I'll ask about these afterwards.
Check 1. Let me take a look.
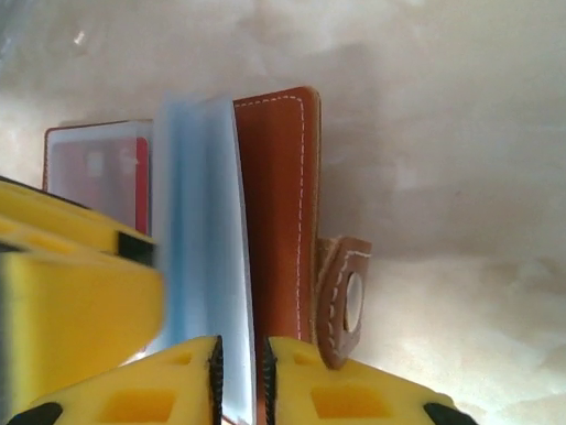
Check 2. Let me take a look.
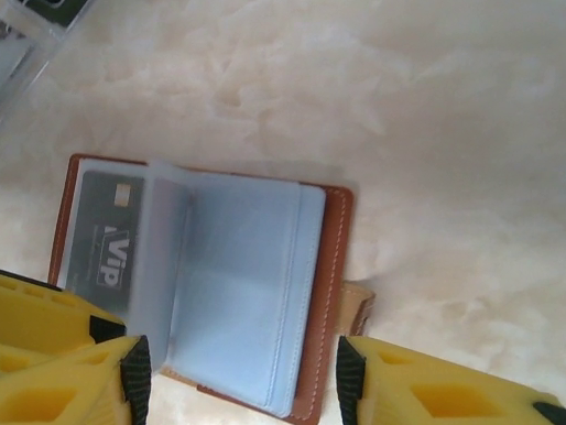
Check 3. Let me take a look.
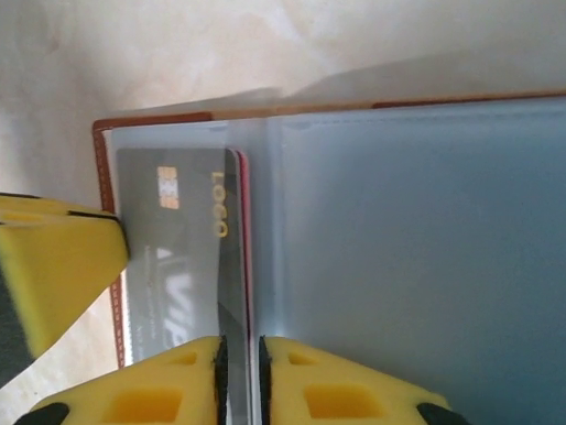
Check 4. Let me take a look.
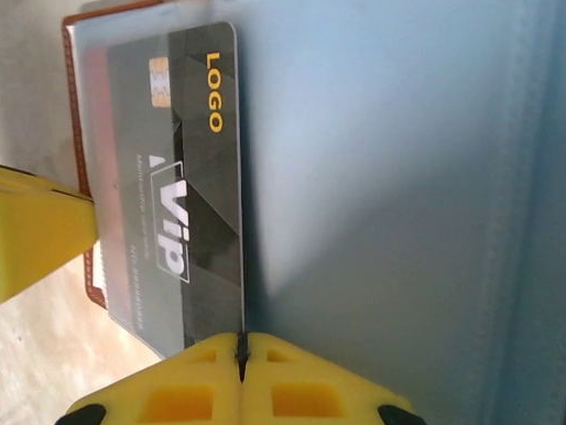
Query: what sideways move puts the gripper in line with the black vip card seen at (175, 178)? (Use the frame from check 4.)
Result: Approximately 0.016m to the left.
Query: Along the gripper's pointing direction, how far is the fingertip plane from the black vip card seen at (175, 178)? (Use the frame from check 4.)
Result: 0.025m.
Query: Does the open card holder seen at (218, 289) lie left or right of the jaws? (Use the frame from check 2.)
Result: Looks like left.
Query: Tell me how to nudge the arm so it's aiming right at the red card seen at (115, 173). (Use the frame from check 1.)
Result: Shift it 0.052m to the left and 0.002m up.
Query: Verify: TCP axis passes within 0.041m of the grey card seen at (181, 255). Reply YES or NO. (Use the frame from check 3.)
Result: YES
